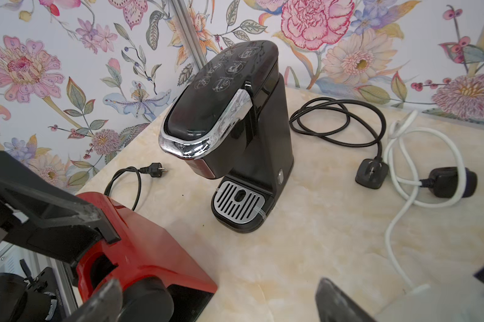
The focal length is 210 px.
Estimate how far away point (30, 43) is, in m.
0.50
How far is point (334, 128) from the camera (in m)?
0.46
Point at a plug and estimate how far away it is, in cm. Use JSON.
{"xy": [373, 170], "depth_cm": 35.0}
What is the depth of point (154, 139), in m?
0.66
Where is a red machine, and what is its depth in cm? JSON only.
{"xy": [142, 258], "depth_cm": 21.4}
